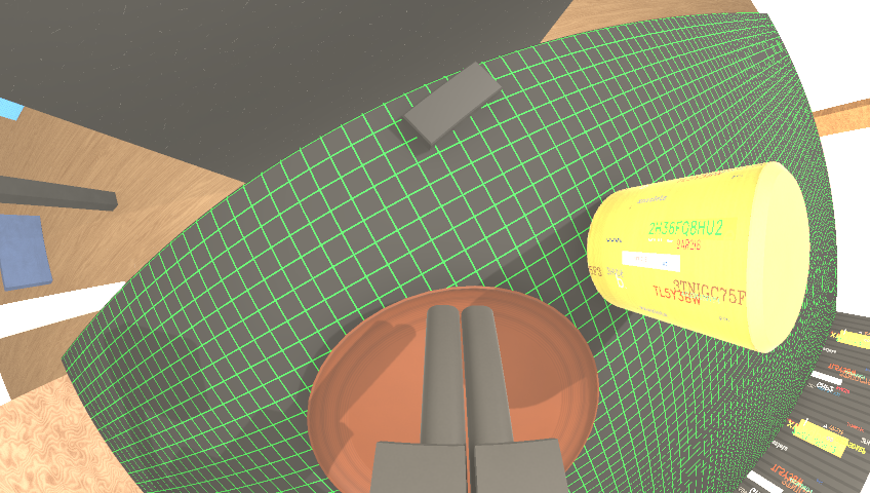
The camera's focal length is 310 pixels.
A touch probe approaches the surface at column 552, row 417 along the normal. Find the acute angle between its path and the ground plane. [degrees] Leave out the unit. 90
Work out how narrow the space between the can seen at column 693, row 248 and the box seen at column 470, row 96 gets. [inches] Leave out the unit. 3
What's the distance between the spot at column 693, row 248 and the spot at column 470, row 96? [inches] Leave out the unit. 5
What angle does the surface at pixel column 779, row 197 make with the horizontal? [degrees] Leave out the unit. 0
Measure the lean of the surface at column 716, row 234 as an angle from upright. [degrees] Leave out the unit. 0
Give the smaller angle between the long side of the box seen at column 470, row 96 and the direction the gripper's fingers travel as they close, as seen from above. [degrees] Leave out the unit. 44
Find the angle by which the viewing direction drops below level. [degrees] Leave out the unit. 84
